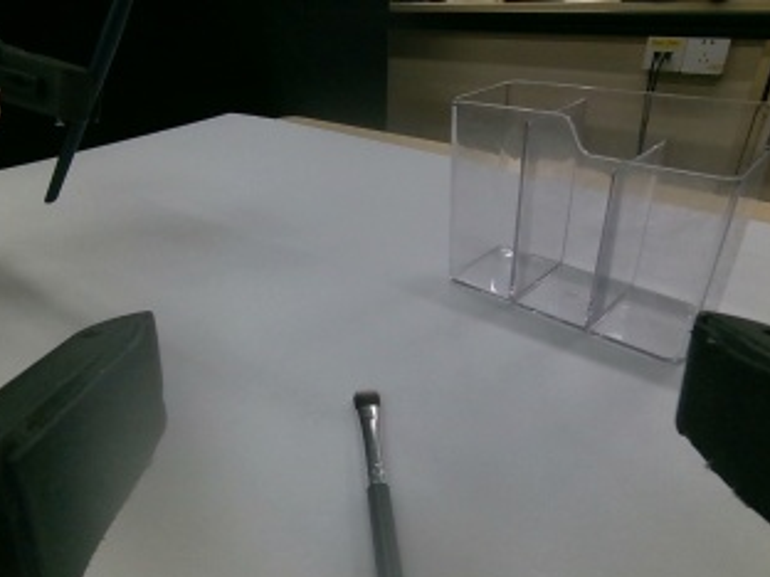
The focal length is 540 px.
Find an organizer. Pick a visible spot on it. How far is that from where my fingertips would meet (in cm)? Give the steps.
Where the fingertips would meet: at (411, 326), depth ≈ 11.2 cm
Organizer: at (608, 178), depth ≈ 21.7 cm
Forward = object depth - fingertip depth = 21.7 - 11.2 = 10.5 cm
Right of the fingertips ≈ 8.8 cm
Down from the fingertips ≈ -5.4 cm
Distance = √(forward² + right² + down²) = √(10.5² + 8.8² + (-5.4)²) = 14.7 cm
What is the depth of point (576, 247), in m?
0.240
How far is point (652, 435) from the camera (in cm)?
19.8
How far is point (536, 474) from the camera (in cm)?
18.5
